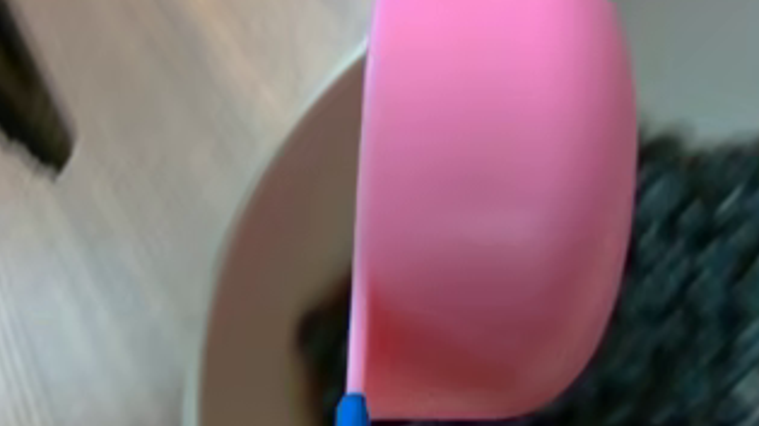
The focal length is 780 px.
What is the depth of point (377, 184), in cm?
10.2
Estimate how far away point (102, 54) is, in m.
0.33
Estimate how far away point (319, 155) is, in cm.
16.0
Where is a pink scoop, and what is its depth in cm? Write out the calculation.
Position in the image: (497, 109)
Edges: (359, 171), (633, 188)
Span in the image = sqrt((633 - 359)^2 + (188 - 171)^2) = 275 px
Physical span: about 3.8 cm
Depth = focal length * physical span / span in the image = 780 * 3.8 / 275 = 10.8 cm
